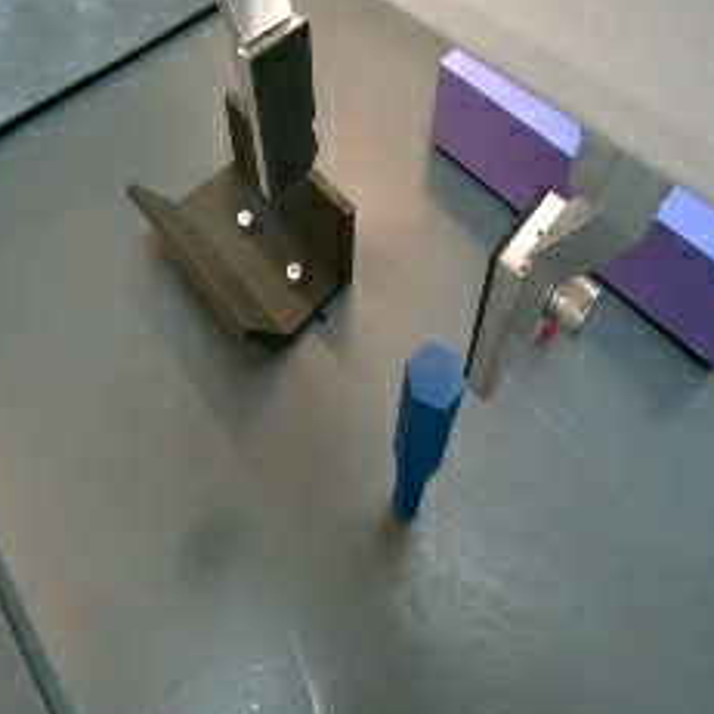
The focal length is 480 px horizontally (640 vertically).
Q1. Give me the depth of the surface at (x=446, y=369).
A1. Looks like 17.9 centimetres.

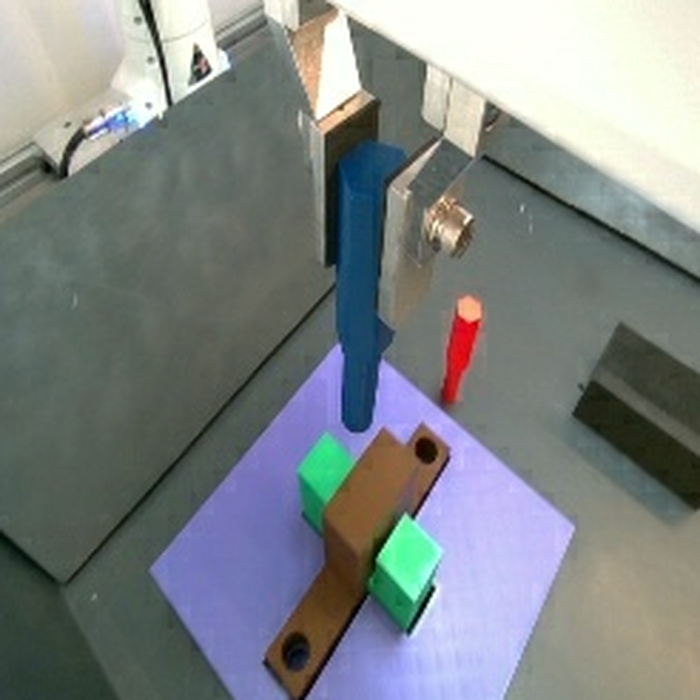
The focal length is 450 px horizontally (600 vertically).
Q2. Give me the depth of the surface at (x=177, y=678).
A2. Looks like 33.8 centimetres.

